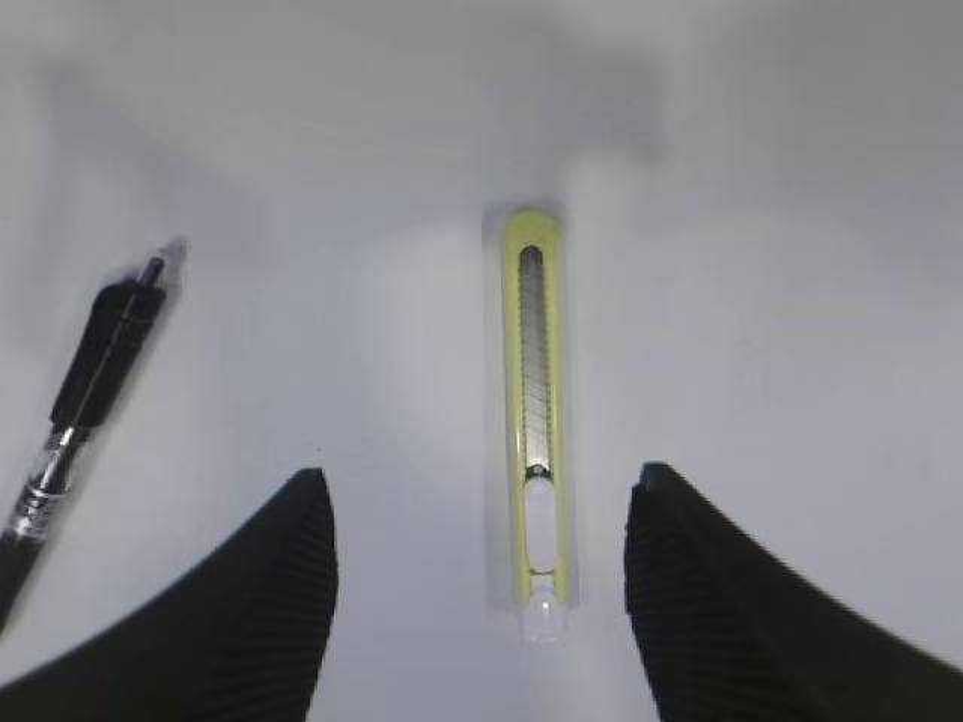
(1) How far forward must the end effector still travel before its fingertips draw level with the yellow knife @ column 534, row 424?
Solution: Close to 0.079 m.
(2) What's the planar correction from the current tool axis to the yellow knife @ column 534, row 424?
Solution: The gripper should go 0.018 m right and 0.037 m down.
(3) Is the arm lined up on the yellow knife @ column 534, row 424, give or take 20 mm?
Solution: No.
